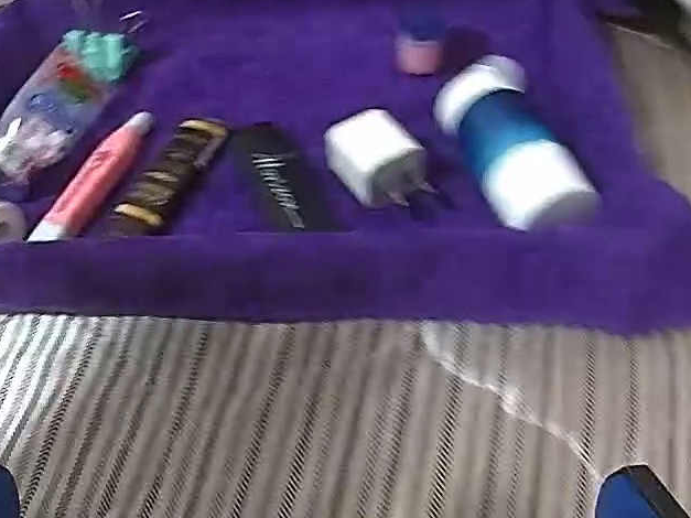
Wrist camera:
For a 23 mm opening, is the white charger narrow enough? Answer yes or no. No
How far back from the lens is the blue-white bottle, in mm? 241 mm
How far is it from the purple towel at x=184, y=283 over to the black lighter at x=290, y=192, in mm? 60 mm
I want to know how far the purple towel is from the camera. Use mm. 244 mm
